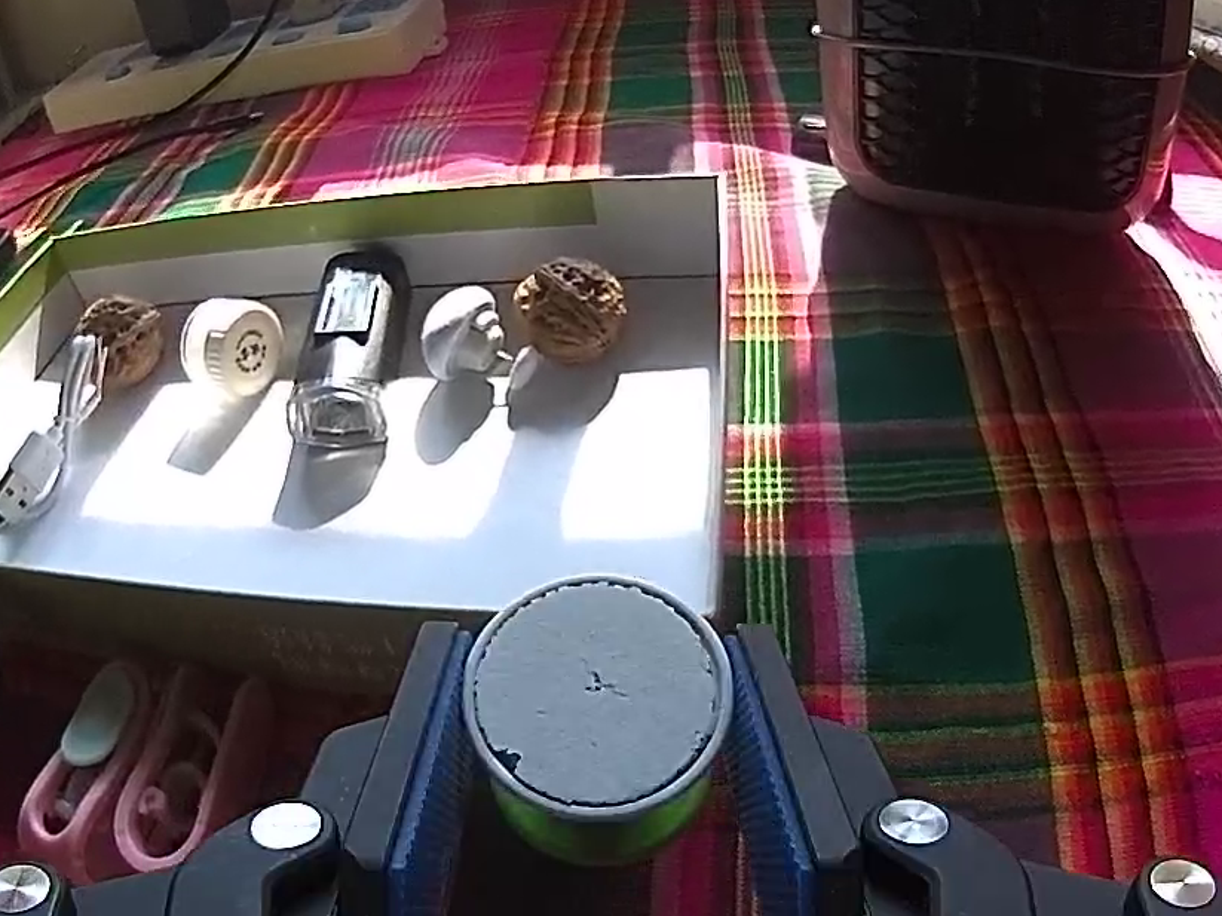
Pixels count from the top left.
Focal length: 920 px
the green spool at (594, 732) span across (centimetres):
3.3
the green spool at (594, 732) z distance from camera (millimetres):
105
